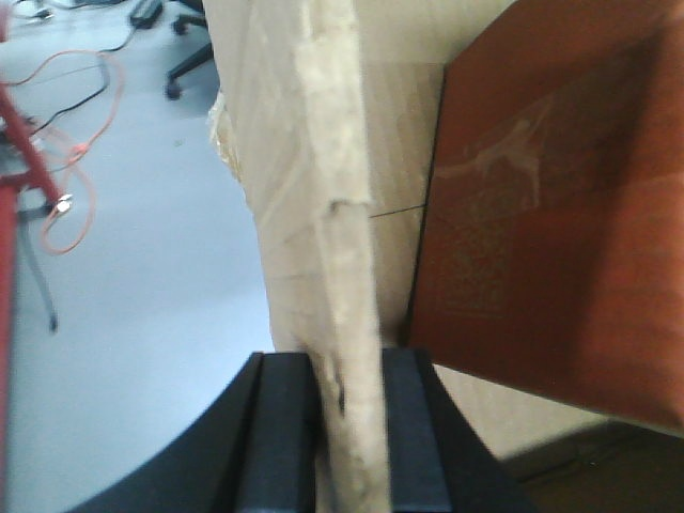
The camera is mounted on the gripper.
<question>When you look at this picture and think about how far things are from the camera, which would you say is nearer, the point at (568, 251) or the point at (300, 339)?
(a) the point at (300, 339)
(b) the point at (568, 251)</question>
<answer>(a) the point at (300, 339)</answer>
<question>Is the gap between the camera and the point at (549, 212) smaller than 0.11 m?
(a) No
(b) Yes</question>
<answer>(a) No</answer>
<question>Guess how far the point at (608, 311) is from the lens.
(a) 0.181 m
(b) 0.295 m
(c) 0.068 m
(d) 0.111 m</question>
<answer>(a) 0.181 m</answer>
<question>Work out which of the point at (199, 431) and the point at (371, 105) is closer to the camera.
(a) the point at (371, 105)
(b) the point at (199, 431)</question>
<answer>(b) the point at (199, 431)</answer>
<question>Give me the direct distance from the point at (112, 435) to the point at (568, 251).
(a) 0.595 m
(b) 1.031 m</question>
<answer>(b) 1.031 m</answer>
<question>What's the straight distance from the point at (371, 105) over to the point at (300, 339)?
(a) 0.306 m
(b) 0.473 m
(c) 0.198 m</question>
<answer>(c) 0.198 m</answer>
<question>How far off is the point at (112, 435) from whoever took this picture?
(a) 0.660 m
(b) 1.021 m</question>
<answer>(b) 1.021 m</answer>
